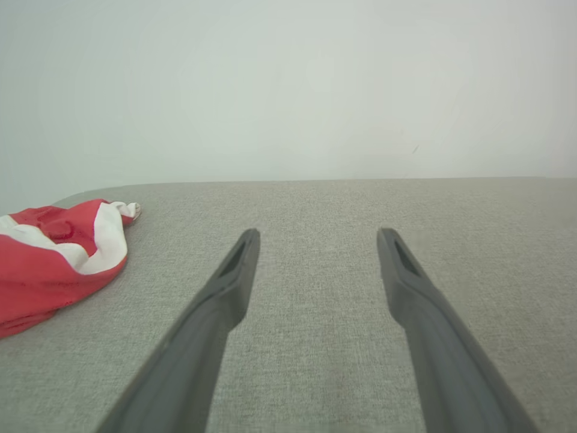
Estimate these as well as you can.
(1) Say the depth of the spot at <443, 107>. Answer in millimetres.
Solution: 534 millimetres.
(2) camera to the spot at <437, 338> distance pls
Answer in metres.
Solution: 0.064 metres.
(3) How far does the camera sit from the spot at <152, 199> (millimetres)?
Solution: 400 millimetres.
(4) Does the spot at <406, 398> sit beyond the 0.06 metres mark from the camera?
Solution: Yes.
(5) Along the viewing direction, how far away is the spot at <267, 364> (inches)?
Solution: 7.2 inches.
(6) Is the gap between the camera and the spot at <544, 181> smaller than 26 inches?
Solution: Yes.
